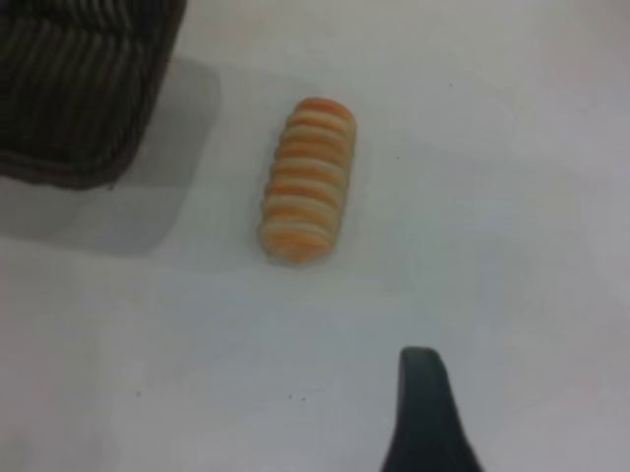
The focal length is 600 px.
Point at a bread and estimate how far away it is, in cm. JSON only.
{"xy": [306, 178], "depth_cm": 46.6}
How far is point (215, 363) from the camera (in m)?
0.441
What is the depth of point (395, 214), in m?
0.501
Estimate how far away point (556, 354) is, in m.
0.454
